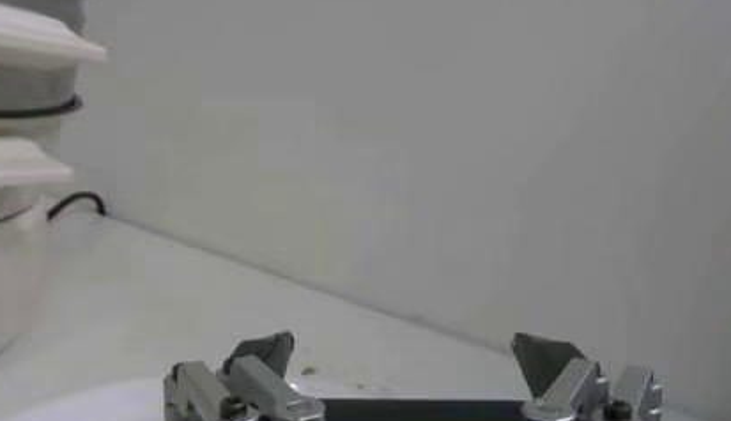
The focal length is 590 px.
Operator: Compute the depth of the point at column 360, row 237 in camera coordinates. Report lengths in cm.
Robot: 55.7
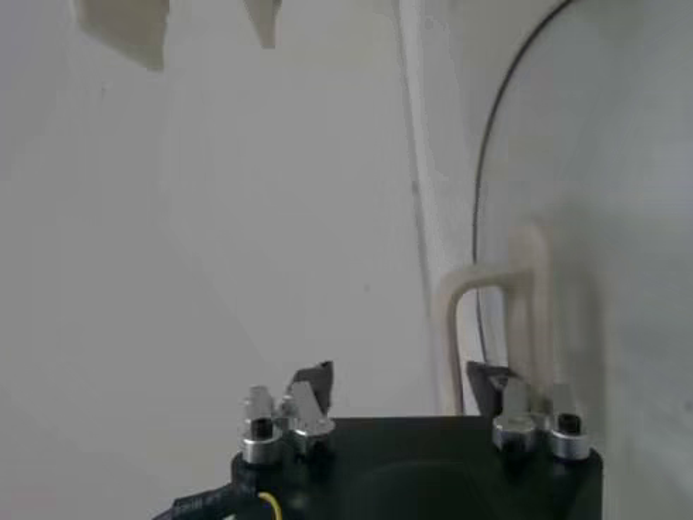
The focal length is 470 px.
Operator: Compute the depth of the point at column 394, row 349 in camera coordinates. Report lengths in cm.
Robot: 55.0
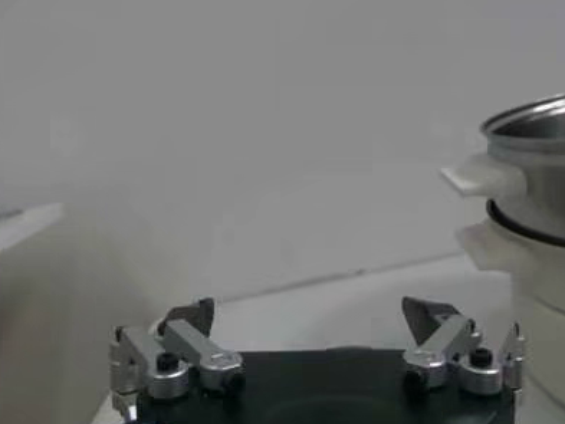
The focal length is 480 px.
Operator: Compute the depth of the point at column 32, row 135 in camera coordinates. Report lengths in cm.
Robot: 69.2
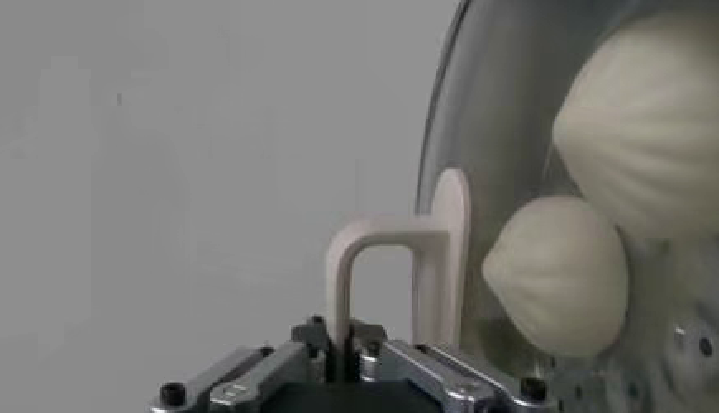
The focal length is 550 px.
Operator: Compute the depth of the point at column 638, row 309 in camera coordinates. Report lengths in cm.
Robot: 24.7
